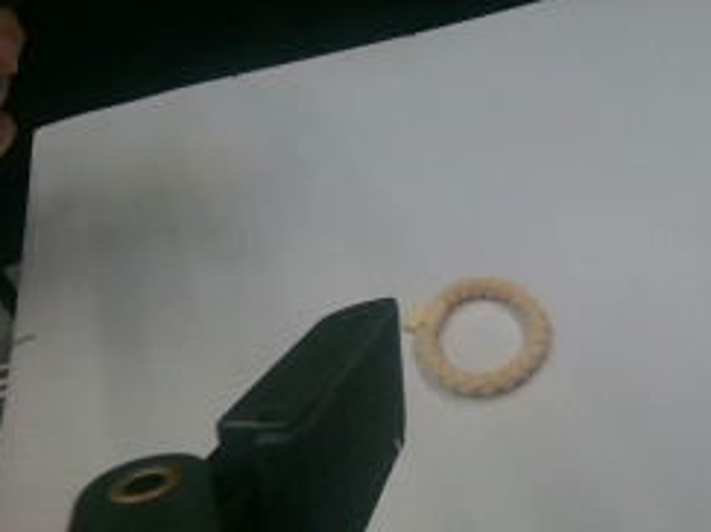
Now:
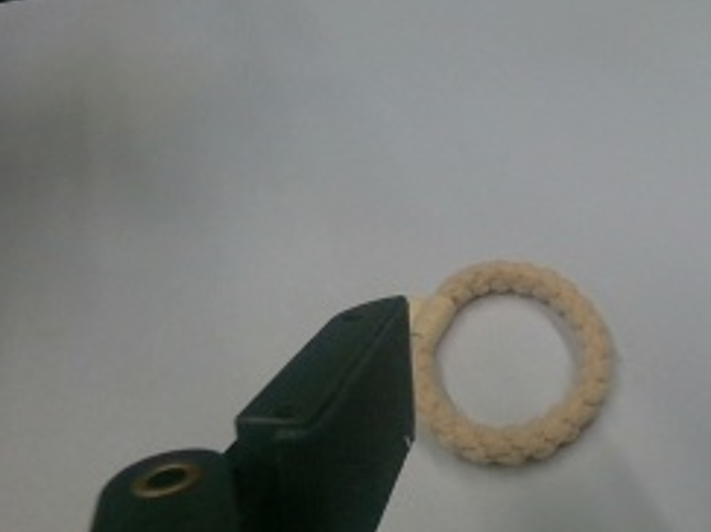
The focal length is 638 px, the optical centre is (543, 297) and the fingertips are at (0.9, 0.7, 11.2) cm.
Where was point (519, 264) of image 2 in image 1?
[490, 279]
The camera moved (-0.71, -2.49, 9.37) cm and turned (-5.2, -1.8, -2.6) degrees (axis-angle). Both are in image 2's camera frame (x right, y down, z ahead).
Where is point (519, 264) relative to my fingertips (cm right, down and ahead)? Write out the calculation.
In image 1: (490, 279)
Lens distortion: small
With the camera's turn undone = (490, 279) rotated by (5.2, 1.8, 2.6) degrees = (512, 219)
Disparity in y = 219 - 264 = -45 px
Pixels from centre = 219 - 297 = -78 px
Depth = (focal length · move down - pixels from centre · move ahead) / disparity = (638 · (-2.49) - (-78) · 9.37) / (-45) = (-1588.62 - (-730.86)) / (-45) = -857.76 / (-45) = 19.1 cm
Right of the camera = (x - centre x) · depth / focal length = (519 - 543) · 19.1 / 638 = -0.7 cm
Down from the camera = (y - centre y) · depth / focal length = (264 - 297) · 19.1 / 638 = -1.0 cm
From the fingertips = (right, down, depth) - fingertips = (-0.7, -1.0, 19.1) - (0.9, 0.7, 11.2) = (-1.6, -1.7, 7.9) cm
If I closed now, would that point be between the fingertips? no
